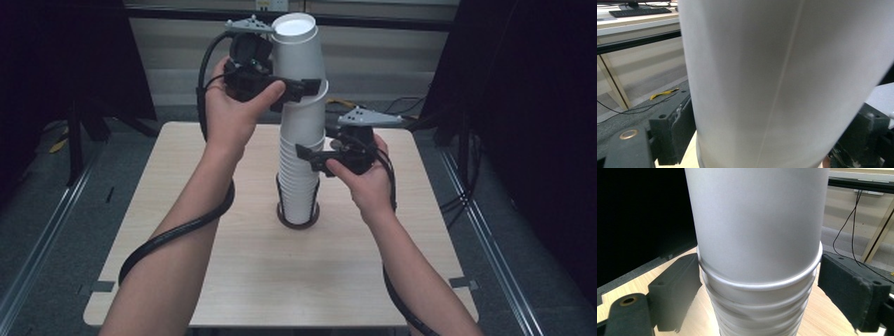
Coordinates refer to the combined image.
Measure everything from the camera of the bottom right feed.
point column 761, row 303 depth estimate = 7.7cm
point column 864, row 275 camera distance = 6.9cm
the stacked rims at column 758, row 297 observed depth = 7.5cm
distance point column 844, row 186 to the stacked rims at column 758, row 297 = 105.1cm
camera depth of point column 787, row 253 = 6.5cm
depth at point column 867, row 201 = 113.8cm
